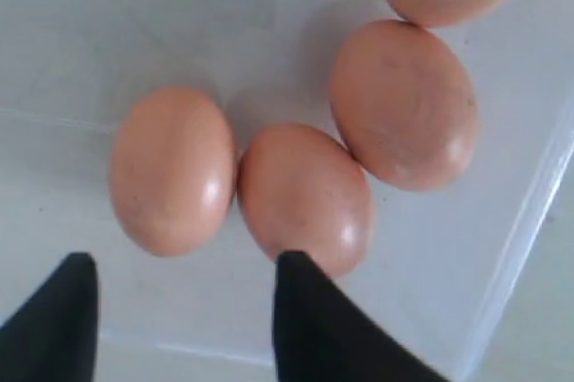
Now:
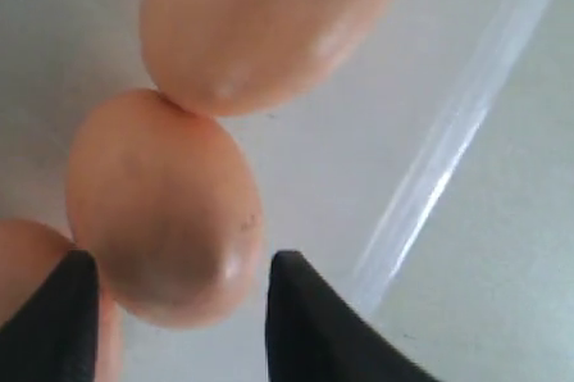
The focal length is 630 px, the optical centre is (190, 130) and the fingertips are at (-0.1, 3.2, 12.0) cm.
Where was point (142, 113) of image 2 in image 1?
[389, 29]
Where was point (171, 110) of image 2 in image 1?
[407, 26]
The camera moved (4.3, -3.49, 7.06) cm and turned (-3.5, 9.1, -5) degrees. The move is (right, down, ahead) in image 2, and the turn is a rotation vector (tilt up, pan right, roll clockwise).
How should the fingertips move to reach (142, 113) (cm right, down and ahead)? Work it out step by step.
In image 1: (389, 29)
Lens distortion: small
Corrected for the turn = (389, 29) rotated by (3.5, -9.1, 5) degrees = (294, 7)
Parallax in x = 294 − 142 = 152 px
Pixels from centre = 294 − 190 = 104 px
Depth = (focal length × move right − pixels from centre × move ahead) ÷ parallax = (630 × 4.3 − 104 × 7.06) ÷ 152 = (2709 − 734.24) ÷ 152 = 1974.76 ÷ 152 = 13.0 cm
Right of the camera = (x − centre x) × depth ÷ focal length = (142 − 190) × 13.0 ÷ 630 = -1.0 cm
Down from the camera = (y − centre y) × depth ÷ focal length = (113 − 130) × 13.0 ÷ 630 = -0.4 cm
Offset = (right, down, depth) − fingertips = (-1.0, -0.4, 13.0) − (-0.1, 3.2, 12.0) = (-0.9, -3.6, 1.0) cm
Would closing now pinch that exact spot? no
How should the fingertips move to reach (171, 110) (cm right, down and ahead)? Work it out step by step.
In image 1: (407, 26)
Lens distortion: small
Corrected for the turn = (407, 26) rotated by (3.5, -9.1, 5) degrees = (311, 6)
Parallax in x = 311 − 171 = 140 px
Pixels from centre = 311 − 190 = 121 px
Depth = (focal length × move right − pixels from centre × move ahead) ÷ parallax = (630 × 4.3 − 121 × 7.06) ÷ 140 = (2709 − 854.26) ÷ 140 = 1854.74 ÷ 140 = 13.2 cm
Right of the camera = (x − centre x) × depth ÷ focal length = (171 − 190) × 13.2 ÷ 630 = -0.4 cm
Down from the camera = (y − centre y) × depth ÷ focal length = (110 − 130) × 13.2 ÷ 630 = -0.4 cm
Offset = (right, down, depth) − fingertips = (-0.4, -0.4, 13.2) − (-0.1, 3.2, 12.0) = (-0.3, -3.6, 1.2) cm
Would closing now pinch that exact spot? no
